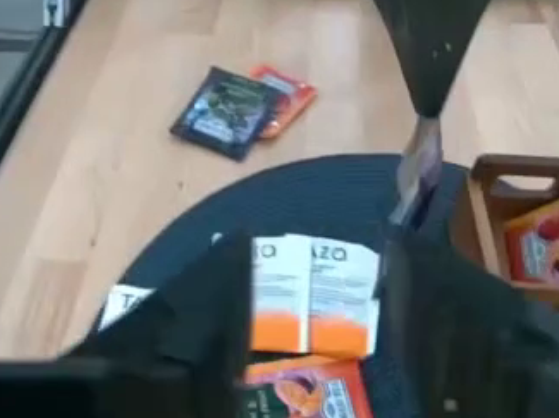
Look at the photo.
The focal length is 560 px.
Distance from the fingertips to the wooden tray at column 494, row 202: 30 cm.
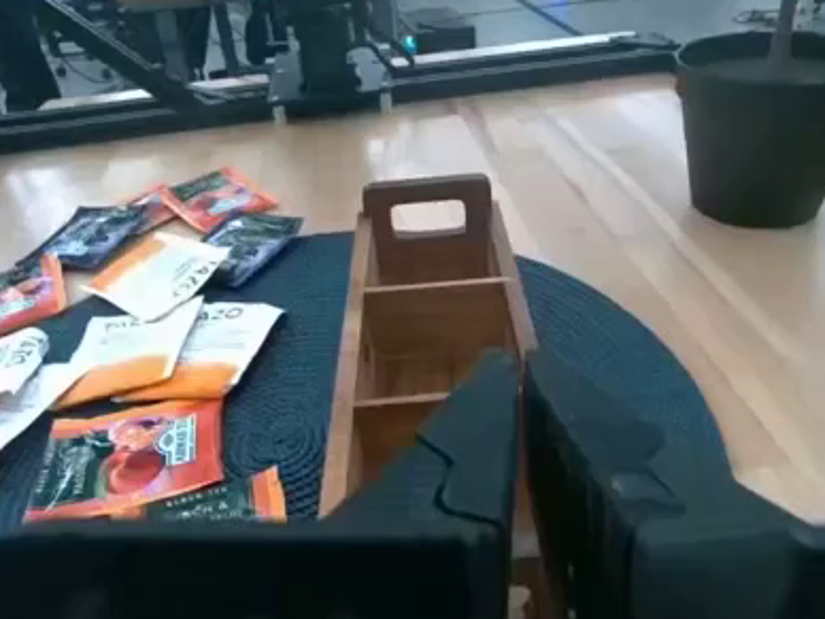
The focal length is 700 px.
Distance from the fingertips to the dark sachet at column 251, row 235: 40 cm.
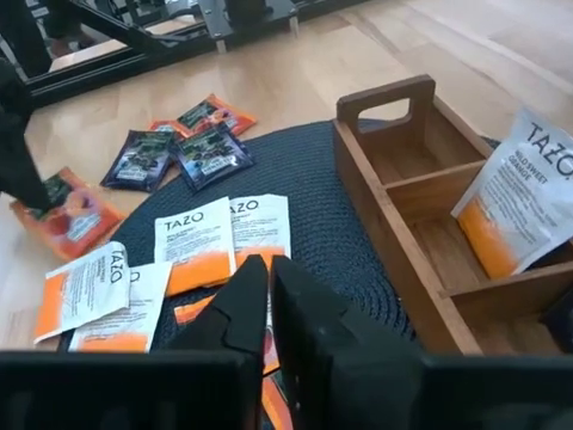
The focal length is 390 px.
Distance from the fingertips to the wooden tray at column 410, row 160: 24 cm.
